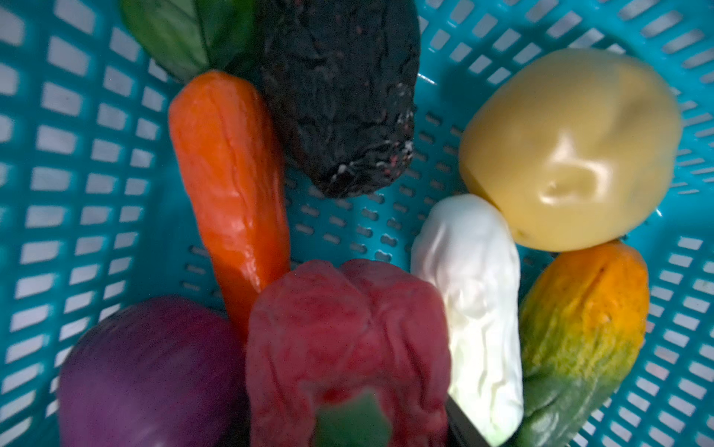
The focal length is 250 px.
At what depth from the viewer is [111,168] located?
86mm

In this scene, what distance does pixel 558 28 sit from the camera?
0.084m

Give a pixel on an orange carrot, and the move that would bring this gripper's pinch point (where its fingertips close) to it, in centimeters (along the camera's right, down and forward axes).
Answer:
[231,174], offset (-4.0, -7.3, -0.7)

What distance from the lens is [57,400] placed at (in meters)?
0.098

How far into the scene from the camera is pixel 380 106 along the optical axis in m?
0.075

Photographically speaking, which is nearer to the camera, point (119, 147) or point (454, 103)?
point (119, 147)

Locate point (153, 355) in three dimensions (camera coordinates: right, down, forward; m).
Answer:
(-0.065, 0.034, 0.083)

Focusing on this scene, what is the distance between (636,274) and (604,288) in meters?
0.017

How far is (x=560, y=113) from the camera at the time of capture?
78 mm

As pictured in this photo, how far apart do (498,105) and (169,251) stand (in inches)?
6.04

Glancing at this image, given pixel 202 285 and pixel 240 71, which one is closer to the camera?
pixel 240 71

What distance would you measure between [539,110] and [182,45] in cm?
11.6

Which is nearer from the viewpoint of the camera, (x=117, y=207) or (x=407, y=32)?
(x=407, y=32)

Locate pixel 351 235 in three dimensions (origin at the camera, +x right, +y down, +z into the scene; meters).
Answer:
(0.002, -0.004, 0.137)

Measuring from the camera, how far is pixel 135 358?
0.268ft

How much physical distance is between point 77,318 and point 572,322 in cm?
21.2

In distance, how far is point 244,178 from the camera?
0.088 metres

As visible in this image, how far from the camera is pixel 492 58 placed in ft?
0.334
